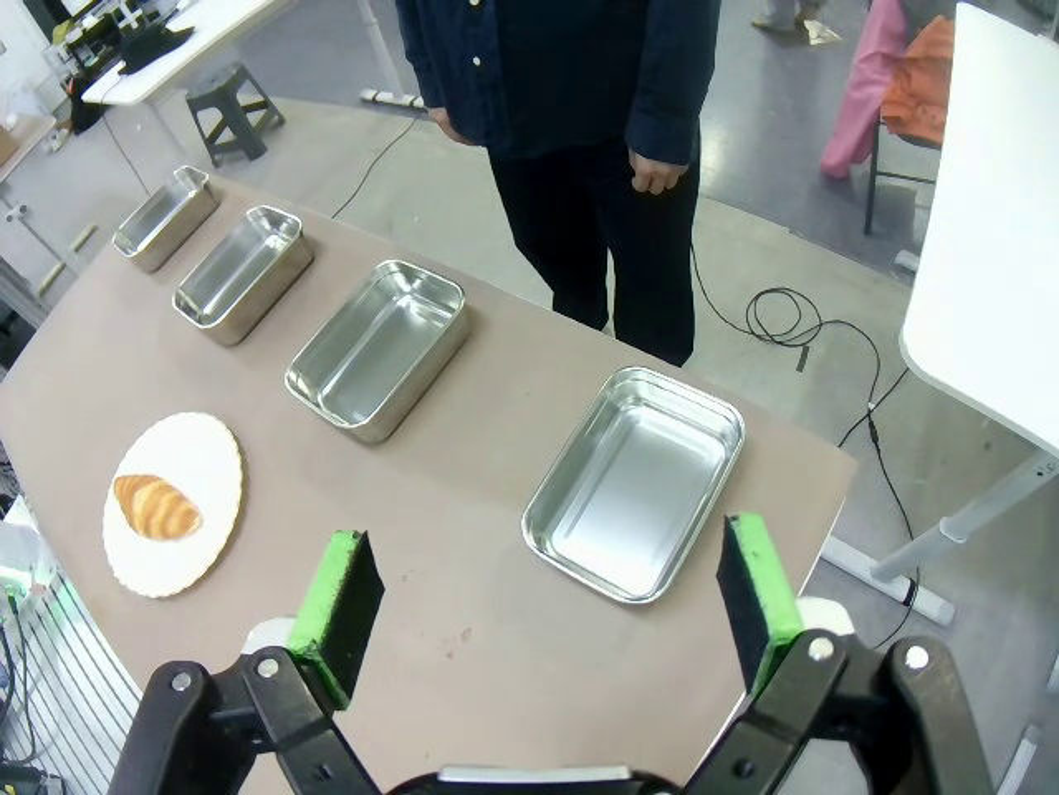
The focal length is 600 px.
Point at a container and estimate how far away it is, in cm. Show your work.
Pixel: (632, 484)
Edges: (566, 445), (704, 520)
Apparent size = sqrt((704 - 566)^2 + (520 - 445)^2) = 157 px
Physical size: about 13.1 cm
Distance = focal length * physical size / apparent size = 600 * 13.1 / 157 = 50.1 cm
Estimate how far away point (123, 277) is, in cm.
81.8
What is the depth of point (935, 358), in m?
0.52
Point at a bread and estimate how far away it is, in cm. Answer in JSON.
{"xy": [158, 505], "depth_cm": 55.6}
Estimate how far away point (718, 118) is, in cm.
206.1
